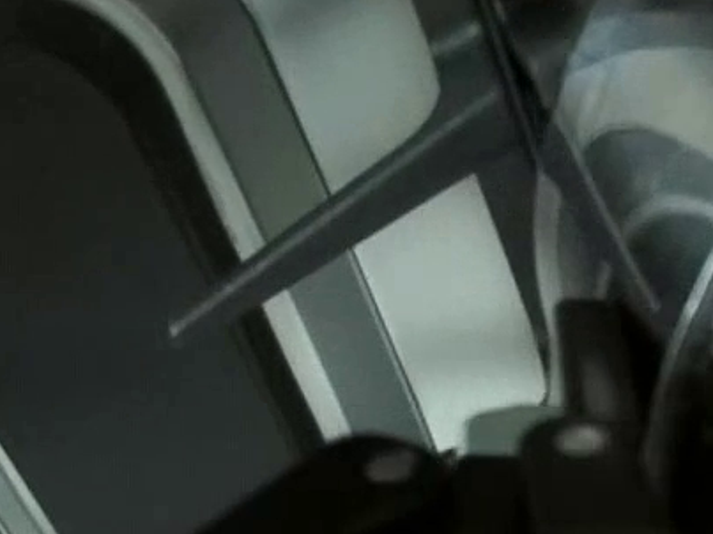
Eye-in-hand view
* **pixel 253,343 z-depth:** 0.302 meters.
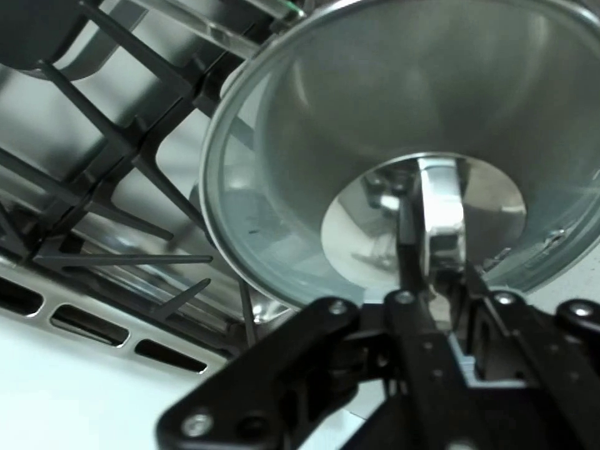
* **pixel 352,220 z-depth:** 0.191 meters.
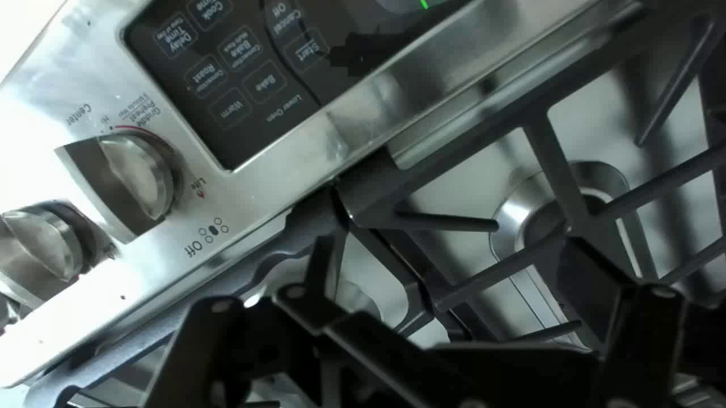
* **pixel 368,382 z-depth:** 0.083 meters.
